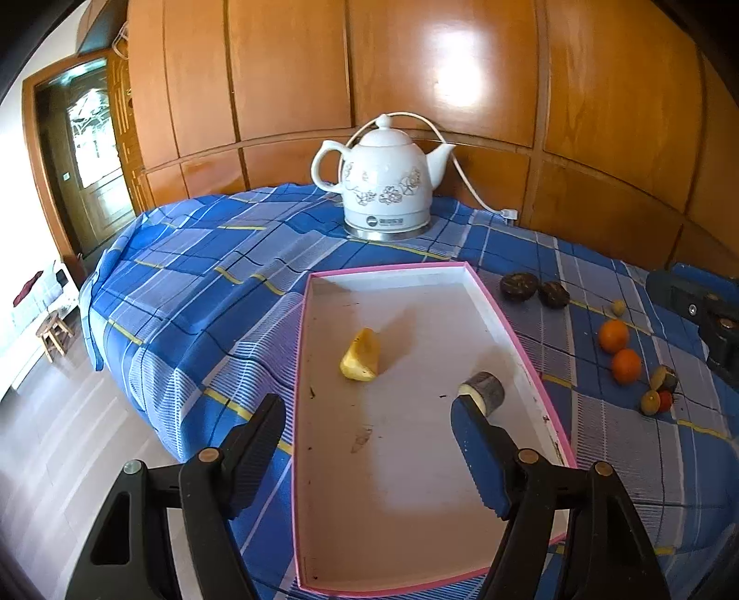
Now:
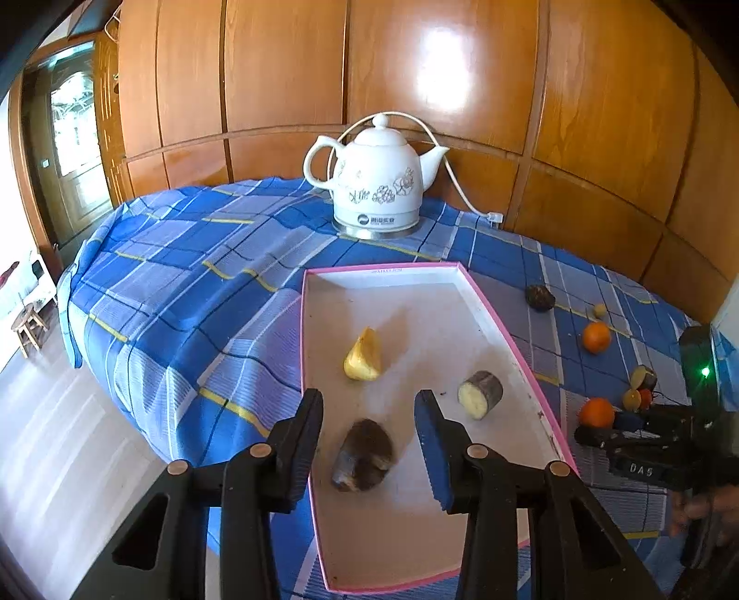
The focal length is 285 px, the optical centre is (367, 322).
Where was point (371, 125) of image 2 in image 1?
[375, 126]
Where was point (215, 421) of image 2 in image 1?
[217, 419]
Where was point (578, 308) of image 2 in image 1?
[595, 304]
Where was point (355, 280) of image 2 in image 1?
[360, 282]
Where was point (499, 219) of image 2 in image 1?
[514, 216]
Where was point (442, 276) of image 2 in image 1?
[449, 276]
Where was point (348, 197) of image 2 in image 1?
[355, 199]
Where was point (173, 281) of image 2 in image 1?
[187, 287]
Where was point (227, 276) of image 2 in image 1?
[237, 281]
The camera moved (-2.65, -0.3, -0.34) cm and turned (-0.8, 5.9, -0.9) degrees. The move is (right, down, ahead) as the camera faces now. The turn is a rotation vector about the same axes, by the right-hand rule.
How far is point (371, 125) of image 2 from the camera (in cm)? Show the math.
Match in image 1: (375, 126)
Lens distortion: too large to triangulate
Depth by eye ≈ 49.0 cm
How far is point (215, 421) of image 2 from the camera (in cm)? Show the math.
Match in image 1: (217, 419)
Lens distortion: too large to triangulate
Depth by eye ≈ 20.5 cm
